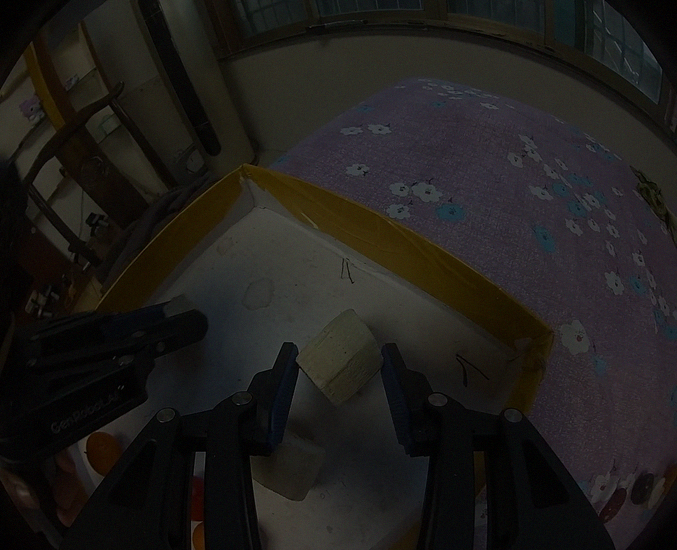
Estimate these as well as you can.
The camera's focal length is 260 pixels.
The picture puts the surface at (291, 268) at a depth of 0.17 m.
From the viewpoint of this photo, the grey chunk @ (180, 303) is 0.14 m away.
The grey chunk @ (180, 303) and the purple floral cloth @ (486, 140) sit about 0.33 m from each other.
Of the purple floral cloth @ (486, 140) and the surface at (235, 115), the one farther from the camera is the surface at (235, 115).
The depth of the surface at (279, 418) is 0.07 m.
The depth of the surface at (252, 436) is 0.06 m.
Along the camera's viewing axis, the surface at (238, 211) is 0.19 m out.
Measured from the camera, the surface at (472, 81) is 0.69 m away.
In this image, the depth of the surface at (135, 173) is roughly 1.29 m.
